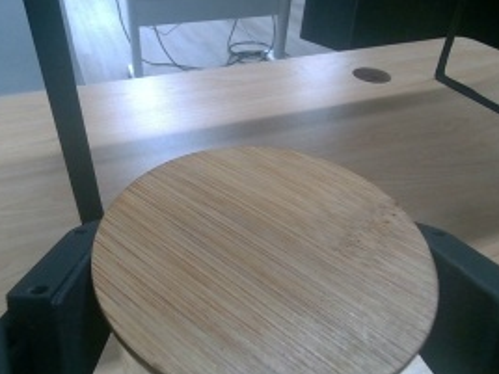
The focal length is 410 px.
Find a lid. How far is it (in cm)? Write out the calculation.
Pixel: (265, 272)
Opposite edges: (94, 277), (434, 277)
Size in pixels = 434 - 94 = 340 px
Physical size ≈ 5.3 cm
Depth = focal length * physical size / size in pixels = 410 * 5.3 / 340 = 6.4 cm
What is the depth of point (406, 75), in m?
0.522
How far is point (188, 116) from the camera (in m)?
0.426
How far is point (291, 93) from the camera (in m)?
0.470
